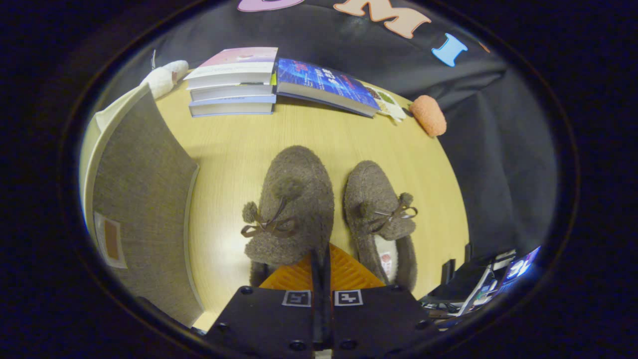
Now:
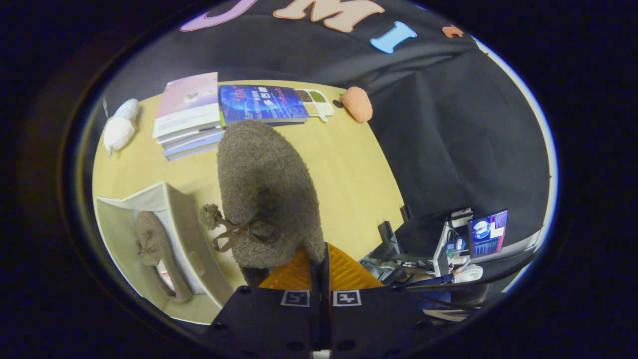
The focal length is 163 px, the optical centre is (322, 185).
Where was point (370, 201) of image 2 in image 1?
[441, 230]
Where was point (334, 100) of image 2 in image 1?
[403, 108]
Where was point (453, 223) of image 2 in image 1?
[495, 266]
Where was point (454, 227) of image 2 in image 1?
[494, 269]
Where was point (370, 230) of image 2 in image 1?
[433, 269]
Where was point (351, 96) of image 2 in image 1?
[422, 104]
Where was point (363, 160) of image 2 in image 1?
[437, 176]
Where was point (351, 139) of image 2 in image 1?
[424, 149]
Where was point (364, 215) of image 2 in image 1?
[432, 249]
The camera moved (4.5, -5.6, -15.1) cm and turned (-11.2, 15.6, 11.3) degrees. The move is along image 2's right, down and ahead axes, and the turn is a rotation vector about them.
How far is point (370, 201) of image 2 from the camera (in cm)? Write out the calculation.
In image 1: (441, 230)
Lens distortion: too large to triangulate
Estimated depth ~ 54.3 cm
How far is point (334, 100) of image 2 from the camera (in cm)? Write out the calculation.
In image 1: (403, 108)
Lens distortion: too large to triangulate
Estimated depth ~ 64.7 cm
